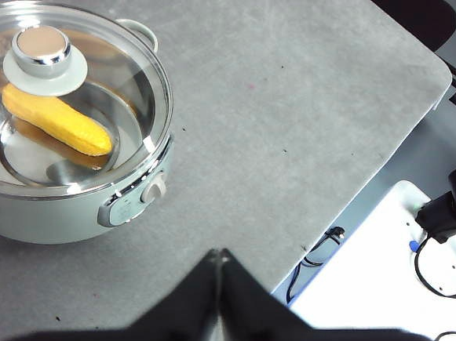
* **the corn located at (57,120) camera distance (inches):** 15.5
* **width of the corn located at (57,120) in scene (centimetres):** 4.1
